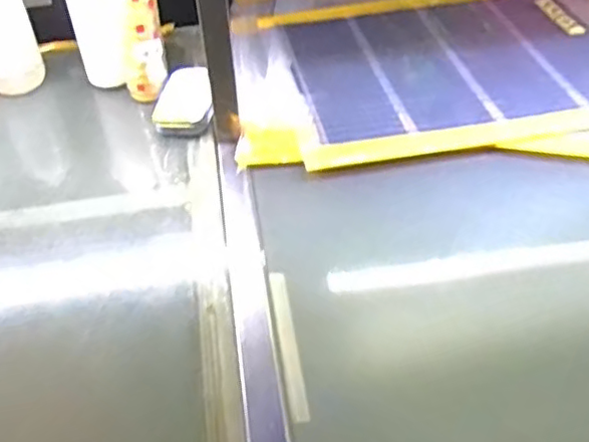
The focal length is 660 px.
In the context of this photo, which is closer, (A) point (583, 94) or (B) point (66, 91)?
(A) point (583, 94)

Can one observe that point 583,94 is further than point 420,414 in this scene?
Yes

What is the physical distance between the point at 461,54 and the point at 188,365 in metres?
0.530

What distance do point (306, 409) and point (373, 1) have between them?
0.650 meters

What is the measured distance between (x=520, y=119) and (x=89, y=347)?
509 millimetres

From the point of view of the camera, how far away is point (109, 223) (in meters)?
0.666

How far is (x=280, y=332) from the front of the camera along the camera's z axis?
55.7cm

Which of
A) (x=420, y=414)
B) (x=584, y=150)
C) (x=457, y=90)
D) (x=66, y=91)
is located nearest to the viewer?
(x=420, y=414)

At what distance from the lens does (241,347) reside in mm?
544

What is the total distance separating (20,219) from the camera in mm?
651

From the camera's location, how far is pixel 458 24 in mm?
898

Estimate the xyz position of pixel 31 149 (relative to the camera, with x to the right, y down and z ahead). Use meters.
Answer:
(-0.350, -0.095, 0.868)

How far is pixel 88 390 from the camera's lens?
1.684 feet

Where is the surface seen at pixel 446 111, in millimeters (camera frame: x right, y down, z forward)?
(171, -124, 757)

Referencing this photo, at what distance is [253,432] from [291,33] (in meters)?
0.595

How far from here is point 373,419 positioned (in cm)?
51.5

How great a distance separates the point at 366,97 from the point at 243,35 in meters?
0.235

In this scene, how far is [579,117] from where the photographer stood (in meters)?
0.717

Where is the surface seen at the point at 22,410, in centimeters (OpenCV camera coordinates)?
(-21.0, 14.6, 50.6)

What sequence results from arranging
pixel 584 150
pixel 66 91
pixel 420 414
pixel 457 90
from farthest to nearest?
pixel 66 91 → pixel 457 90 → pixel 584 150 → pixel 420 414

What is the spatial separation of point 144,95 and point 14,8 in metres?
0.190

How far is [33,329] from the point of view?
0.540 meters

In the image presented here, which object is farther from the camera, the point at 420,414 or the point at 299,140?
the point at 299,140
